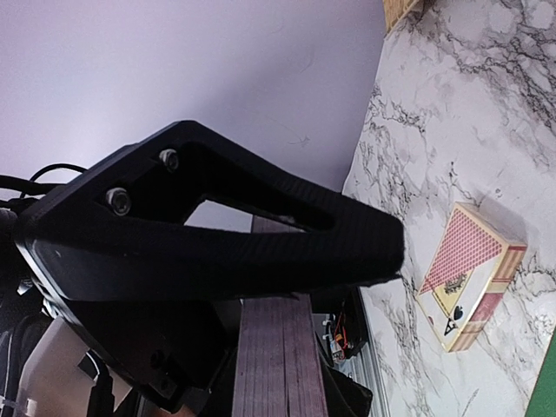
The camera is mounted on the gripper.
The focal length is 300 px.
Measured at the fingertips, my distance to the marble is 23.3 cm.
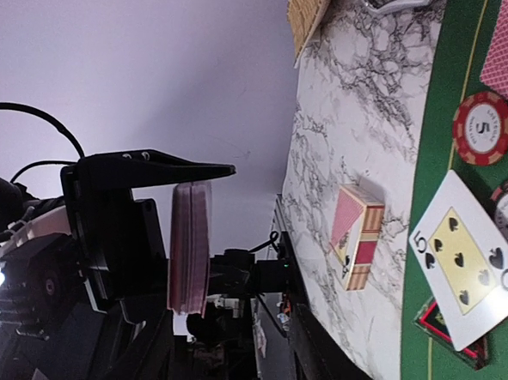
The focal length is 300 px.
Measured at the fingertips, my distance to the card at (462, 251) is 13.2 cm.
